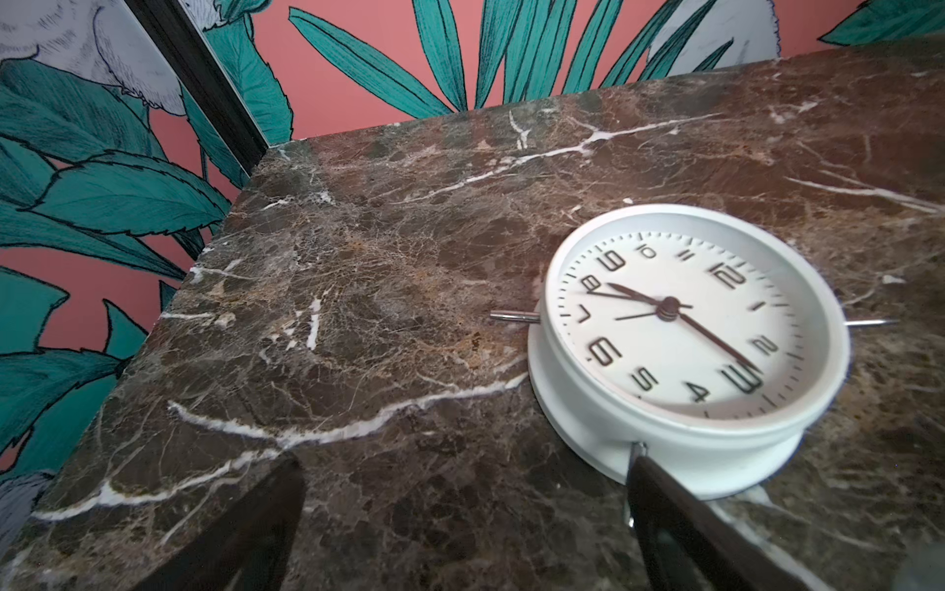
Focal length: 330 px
Question: Estimate the camera's range to the white round clock. Roughly is fine.
Answer: 13 centimetres

Question: From the wrist camera, does the white round clock show up left or right of the gripper?
Answer: right

